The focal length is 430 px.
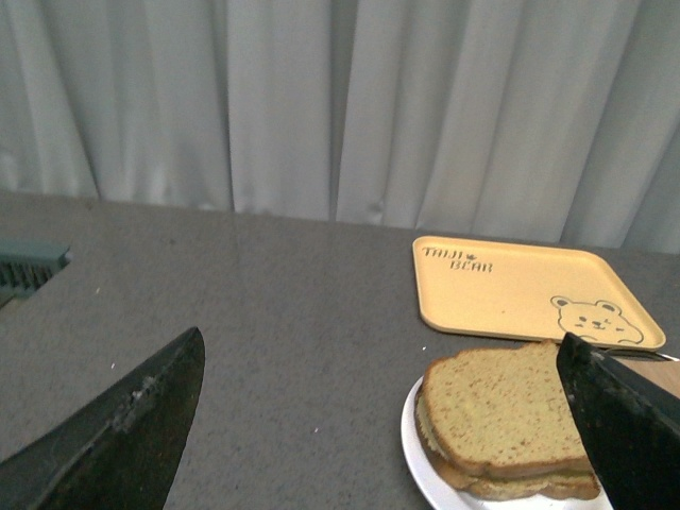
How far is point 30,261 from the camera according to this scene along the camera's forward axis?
0.625 metres

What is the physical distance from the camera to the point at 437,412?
347 millimetres

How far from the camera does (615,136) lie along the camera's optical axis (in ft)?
2.149

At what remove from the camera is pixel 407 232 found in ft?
2.468

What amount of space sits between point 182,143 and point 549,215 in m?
0.634

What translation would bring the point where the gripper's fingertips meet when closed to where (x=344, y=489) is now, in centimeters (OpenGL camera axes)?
(-0.6, -17.0, -24.7)

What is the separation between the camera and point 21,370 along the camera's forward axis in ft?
1.451

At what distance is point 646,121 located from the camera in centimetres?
63.0

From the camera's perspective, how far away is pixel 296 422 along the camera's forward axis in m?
0.404

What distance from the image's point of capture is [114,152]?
75.4 centimetres

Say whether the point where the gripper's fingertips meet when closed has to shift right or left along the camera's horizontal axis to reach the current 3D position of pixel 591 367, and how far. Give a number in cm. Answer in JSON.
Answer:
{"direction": "right", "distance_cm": 4.1}

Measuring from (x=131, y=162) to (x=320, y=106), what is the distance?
365 millimetres

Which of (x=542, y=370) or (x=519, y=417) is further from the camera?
(x=542, y=370)

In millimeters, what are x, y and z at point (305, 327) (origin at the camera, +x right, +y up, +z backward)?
(-42, -81, -521)

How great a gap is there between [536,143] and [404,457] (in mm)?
515

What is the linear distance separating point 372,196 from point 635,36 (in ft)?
1.426

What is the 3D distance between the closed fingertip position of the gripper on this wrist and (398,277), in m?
0.532

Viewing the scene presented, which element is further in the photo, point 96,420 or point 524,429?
point 524,429

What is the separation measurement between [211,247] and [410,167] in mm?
345

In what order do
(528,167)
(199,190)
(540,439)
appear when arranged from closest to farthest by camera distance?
(540,439), (528,167), (199,190)

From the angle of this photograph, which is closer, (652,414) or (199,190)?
(652,414)

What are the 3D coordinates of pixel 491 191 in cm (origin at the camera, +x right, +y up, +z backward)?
(25.3, 11.6, -70.6)

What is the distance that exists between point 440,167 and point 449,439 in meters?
0.456

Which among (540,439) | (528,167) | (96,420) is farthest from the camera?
(528,167)

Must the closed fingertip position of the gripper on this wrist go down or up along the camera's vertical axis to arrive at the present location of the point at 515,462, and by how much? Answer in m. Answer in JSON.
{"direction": "down", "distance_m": 0.131}

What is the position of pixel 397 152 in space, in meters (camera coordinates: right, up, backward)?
(0.094, 0.175, -0.683)

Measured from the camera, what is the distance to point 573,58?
58.4cm
